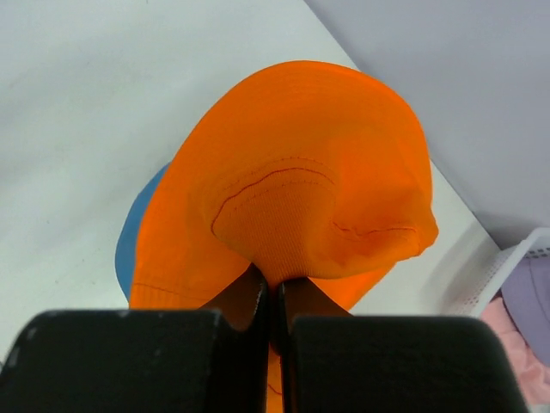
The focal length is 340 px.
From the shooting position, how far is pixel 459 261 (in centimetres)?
62.4

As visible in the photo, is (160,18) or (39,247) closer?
(39,247)

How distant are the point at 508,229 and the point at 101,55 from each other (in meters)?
0.76

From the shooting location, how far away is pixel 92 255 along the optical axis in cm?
45.5

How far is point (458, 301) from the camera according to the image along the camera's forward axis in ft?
1.89

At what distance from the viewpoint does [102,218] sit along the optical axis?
1.534 ft

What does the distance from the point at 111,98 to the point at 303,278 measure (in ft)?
1.66

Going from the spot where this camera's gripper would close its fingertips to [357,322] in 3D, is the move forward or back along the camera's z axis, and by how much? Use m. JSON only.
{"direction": "back", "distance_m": 0.114}

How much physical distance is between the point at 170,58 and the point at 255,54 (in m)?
0.14

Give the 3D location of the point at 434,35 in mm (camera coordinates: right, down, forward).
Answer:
(239, -253, 509)

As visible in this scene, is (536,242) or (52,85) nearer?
(52,85)

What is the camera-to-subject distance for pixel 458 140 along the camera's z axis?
589 mm

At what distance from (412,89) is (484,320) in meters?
0.40

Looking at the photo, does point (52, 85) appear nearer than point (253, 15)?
Yes

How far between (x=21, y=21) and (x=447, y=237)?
30.23 inches

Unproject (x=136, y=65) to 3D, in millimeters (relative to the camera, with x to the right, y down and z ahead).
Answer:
(-215, -213, 525)

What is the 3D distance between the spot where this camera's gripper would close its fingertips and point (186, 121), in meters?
0.43

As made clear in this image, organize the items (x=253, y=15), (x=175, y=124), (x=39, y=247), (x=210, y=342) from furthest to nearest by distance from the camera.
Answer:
(x=253, y=15)
(x=175, y=124)
(x=39, y=247)
(x=210, y=342)

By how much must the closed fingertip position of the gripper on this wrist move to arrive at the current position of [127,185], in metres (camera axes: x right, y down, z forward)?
(-0.210, -0.044, 0.336)

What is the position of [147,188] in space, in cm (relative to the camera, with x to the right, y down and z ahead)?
(-14.8, -1.9, 39.3)

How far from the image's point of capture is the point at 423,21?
0.51 metres

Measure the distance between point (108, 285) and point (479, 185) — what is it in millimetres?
631

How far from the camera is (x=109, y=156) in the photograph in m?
0.49

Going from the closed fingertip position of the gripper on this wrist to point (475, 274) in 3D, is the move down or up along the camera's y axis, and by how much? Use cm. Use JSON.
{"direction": "down", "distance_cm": 11.4}

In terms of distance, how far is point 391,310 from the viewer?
565 mm

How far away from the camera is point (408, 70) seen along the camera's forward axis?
0.58 meters

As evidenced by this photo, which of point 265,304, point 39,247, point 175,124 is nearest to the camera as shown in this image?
point 265,304
